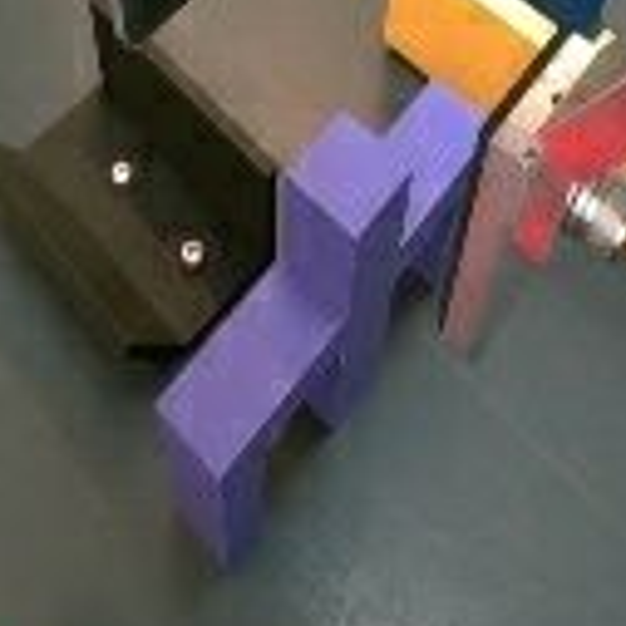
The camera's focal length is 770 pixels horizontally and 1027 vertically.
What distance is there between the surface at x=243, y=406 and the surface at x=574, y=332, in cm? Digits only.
17.1
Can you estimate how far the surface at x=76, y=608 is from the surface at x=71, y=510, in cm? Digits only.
3.0
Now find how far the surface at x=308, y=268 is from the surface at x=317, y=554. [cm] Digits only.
8.9
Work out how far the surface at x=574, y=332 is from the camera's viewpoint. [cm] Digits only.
35.1
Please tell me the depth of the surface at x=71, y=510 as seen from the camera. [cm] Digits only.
30.2
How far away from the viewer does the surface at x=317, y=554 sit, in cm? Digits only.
30.2
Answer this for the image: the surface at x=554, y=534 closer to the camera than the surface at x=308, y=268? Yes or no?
no
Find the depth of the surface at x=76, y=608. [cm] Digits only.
28.6
